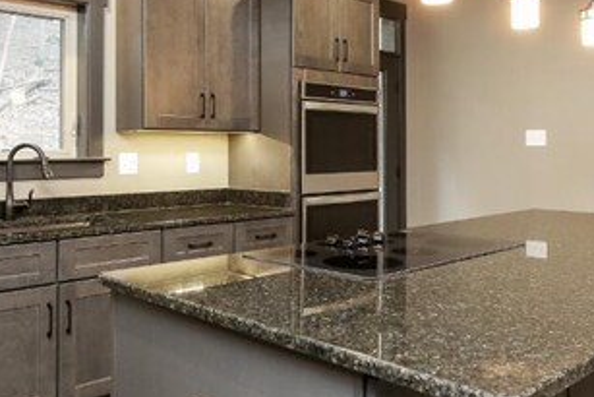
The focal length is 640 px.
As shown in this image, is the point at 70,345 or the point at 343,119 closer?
the point at 70,345

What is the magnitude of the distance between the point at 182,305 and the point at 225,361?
152mm

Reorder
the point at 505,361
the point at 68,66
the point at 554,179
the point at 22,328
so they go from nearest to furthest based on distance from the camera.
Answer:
the point at 505,361 → the point at 22,328 → the point at 68,66 → the point at 554,179

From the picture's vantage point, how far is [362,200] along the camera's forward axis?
3.95 metres

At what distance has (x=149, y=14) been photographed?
318cm

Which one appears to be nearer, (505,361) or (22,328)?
(505,361)

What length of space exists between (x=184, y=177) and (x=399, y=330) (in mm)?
2672

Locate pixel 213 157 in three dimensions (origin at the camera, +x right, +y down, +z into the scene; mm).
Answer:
(-505, -253, 3898)

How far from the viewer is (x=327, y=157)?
3.71 metres

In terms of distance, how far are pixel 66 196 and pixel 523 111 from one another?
326 cm

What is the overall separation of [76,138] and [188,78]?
656 mm

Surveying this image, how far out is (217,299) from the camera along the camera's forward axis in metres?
1.45

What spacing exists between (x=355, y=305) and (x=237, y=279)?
14.2 inches

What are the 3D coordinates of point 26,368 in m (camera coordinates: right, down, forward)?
(-1.09, 0.68, 2.65)

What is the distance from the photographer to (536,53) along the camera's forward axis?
15.1 ft

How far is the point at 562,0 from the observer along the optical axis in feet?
14.6

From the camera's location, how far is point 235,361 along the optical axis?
4.62ft

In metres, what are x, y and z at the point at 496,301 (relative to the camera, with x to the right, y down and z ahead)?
(0.45, 0.23, 1.47)

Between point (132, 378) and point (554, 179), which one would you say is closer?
point (132, 378)

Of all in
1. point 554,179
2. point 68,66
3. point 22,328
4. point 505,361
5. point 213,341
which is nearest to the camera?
point 505,361

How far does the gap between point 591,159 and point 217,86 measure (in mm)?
2629

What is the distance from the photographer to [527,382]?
98 centimetres

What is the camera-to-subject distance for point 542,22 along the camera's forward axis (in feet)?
14.9
